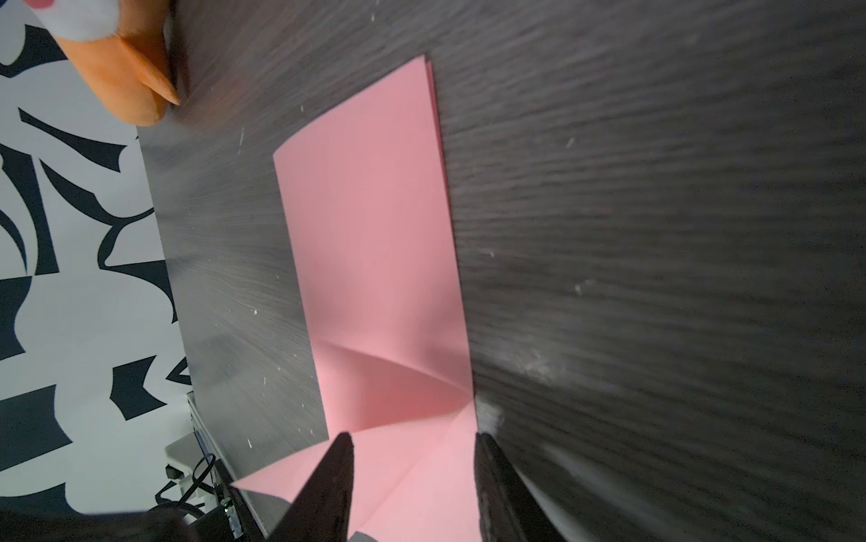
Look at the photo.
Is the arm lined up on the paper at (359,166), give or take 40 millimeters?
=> no
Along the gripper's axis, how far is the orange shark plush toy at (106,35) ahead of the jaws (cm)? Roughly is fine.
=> Around 21 centimeters forward.
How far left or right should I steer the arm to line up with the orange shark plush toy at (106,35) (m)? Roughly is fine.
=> My estimate is 0.22 meters to the left.
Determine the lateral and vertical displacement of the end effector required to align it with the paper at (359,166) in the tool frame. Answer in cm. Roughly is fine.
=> It's 2 centimeters to the left and 7 centimeters up.
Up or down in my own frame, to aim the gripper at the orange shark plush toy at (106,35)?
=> The gripper should go up.
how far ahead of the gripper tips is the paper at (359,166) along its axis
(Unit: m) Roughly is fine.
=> Estimated 0.06 meters.
